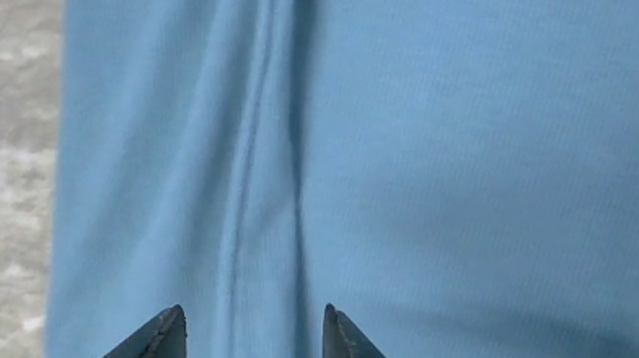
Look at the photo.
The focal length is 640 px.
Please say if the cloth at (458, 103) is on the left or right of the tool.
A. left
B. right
B. right

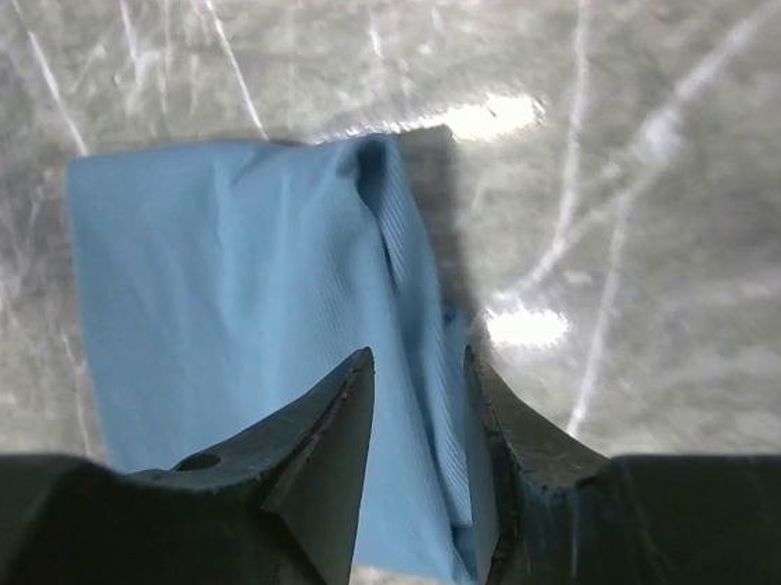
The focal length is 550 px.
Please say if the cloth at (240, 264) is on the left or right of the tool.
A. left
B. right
A. left

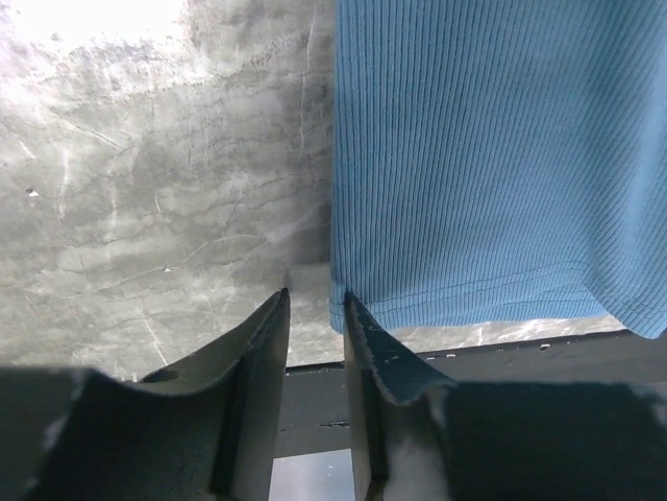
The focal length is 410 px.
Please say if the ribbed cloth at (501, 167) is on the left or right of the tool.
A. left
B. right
B. right

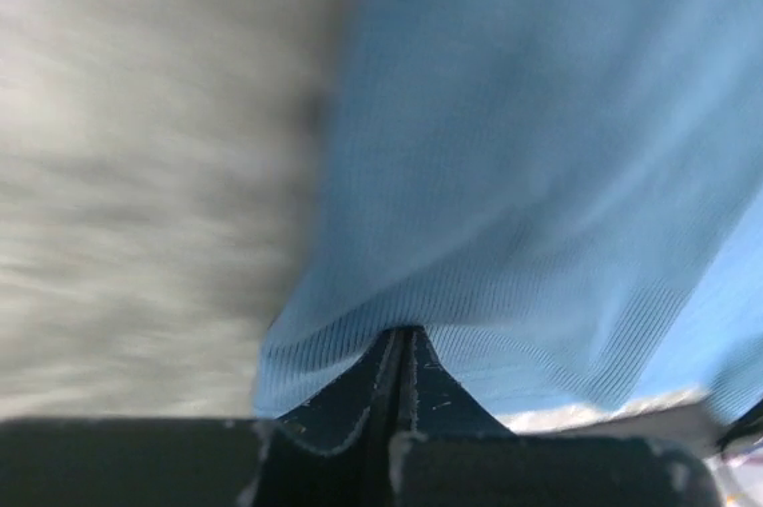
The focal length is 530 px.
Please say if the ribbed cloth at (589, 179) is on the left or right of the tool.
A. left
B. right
B. right

